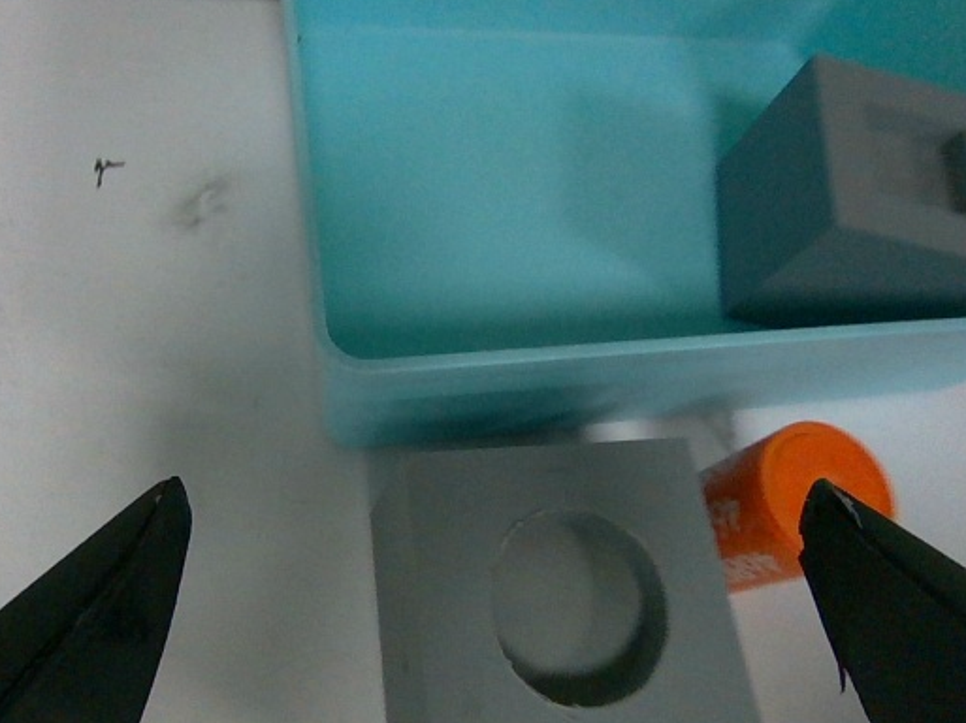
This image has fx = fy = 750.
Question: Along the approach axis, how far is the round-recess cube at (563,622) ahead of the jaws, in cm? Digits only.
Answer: 5.6

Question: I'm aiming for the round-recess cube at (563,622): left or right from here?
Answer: right

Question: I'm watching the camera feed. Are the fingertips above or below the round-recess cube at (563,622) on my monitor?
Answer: above

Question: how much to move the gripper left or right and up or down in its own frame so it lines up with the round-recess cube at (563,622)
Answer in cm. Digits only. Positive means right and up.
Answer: (3.2, -9.8)

